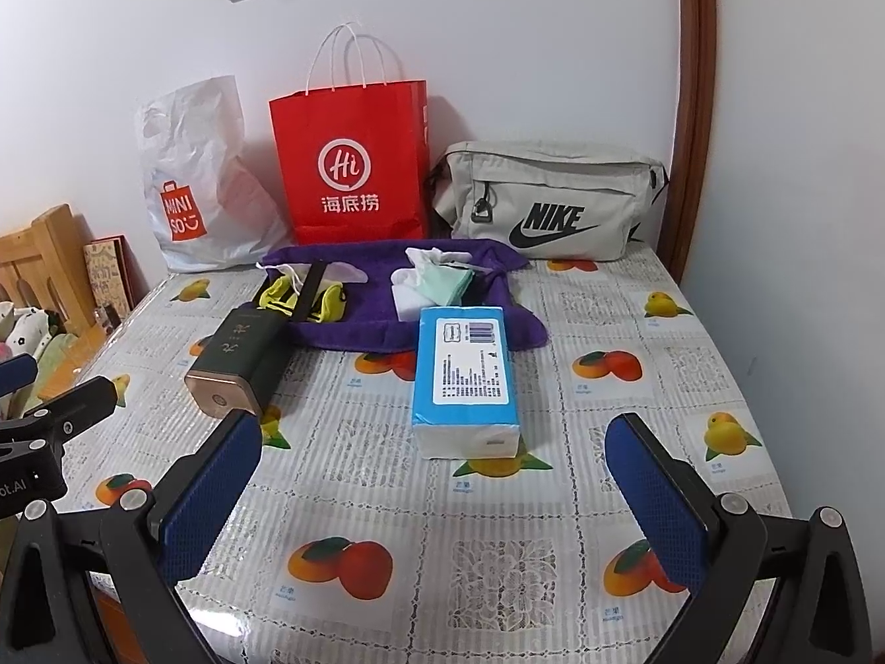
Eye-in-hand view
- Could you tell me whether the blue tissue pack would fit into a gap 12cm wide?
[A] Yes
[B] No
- [A]
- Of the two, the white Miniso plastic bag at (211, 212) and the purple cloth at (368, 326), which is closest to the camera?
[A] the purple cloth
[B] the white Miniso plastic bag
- [A]
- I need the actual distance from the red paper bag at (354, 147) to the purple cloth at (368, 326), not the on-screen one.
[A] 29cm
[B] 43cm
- [A]
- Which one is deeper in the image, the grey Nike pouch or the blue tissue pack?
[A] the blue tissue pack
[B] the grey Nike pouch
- [B]
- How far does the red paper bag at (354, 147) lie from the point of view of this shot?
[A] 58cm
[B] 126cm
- [A]
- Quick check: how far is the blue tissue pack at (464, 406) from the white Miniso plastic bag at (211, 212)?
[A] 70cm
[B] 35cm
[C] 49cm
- [C]
